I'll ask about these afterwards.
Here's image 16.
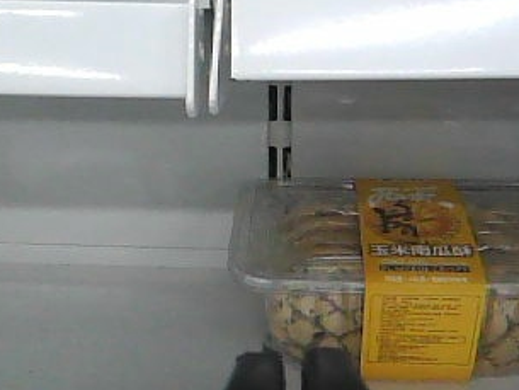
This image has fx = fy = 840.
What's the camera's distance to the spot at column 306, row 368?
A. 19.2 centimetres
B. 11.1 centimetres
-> B
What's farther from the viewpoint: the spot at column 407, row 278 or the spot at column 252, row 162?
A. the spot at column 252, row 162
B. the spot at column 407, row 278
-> A
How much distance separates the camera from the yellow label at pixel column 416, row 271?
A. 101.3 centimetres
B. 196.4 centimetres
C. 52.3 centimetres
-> C
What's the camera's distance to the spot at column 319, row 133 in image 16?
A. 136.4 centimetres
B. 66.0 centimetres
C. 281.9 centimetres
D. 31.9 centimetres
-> B
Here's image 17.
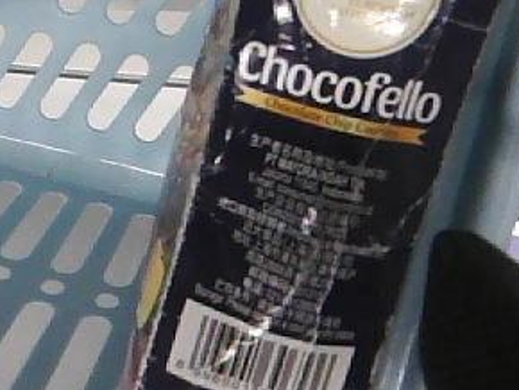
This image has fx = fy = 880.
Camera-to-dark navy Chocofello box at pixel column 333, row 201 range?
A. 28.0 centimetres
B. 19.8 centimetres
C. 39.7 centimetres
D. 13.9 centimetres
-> D
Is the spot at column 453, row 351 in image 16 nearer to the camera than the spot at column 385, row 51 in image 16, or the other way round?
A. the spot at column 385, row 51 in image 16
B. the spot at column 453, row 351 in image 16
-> A
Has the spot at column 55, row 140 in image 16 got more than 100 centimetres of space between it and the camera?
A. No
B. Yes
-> A
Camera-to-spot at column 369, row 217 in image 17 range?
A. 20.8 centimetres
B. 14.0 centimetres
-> B
